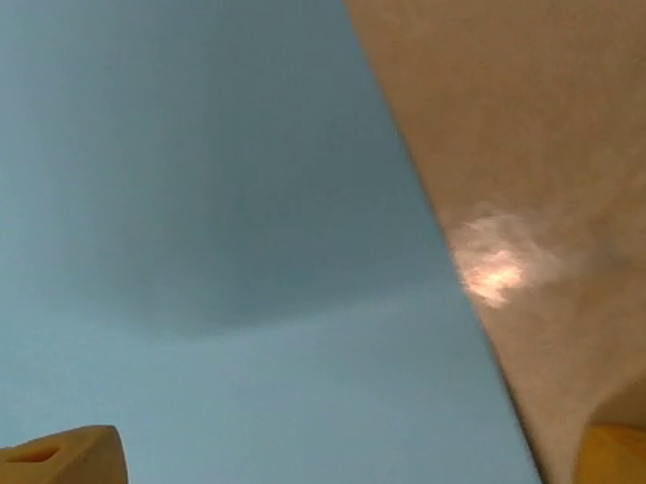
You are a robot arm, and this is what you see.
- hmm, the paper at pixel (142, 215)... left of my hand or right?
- left
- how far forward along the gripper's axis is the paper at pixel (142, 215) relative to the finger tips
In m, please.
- approximately 0.025 meters
